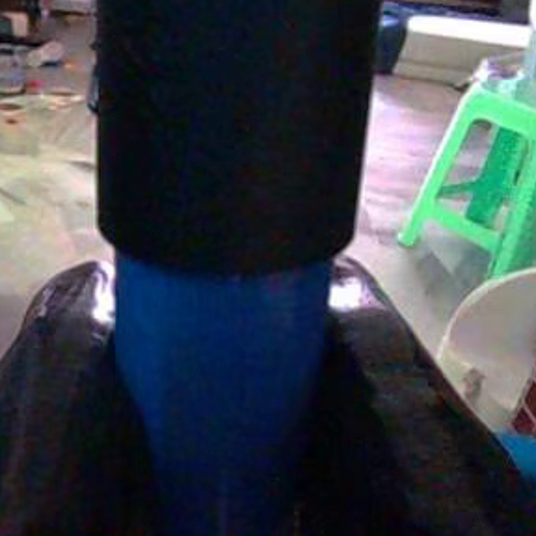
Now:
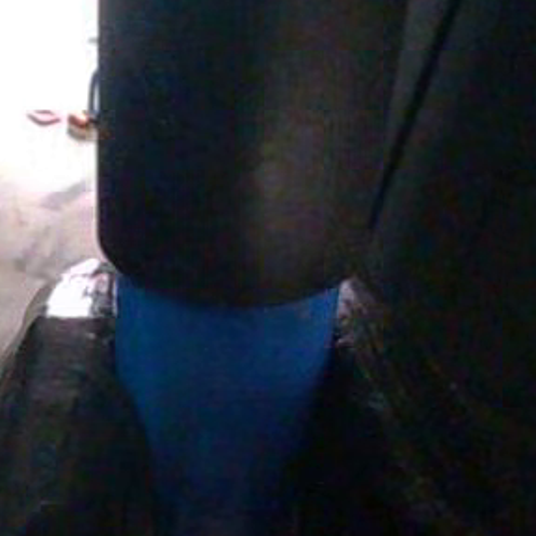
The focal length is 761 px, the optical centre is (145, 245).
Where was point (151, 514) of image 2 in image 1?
on the gripper
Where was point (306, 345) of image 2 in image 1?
on the gripper
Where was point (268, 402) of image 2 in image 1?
on the gripper
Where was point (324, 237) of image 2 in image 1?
on the gripper
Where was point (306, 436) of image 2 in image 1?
on the gripper
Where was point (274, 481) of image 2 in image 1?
on the gripper
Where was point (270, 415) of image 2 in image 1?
on the gripper
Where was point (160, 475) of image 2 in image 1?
on the gripper
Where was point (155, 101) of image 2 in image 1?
on the gripper
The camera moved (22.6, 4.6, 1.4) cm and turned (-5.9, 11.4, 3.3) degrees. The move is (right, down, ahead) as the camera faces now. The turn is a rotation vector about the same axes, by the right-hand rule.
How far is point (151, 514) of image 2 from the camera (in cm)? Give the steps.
Same point in image 1: it moves with the camera, so can't triangulate
Estimated depth ≈ 7.0 cm
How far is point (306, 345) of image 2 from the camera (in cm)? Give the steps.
Same point in image 1: it moves with the camera, so can't triangulate
Estimated depth ≈ 6.7 cm
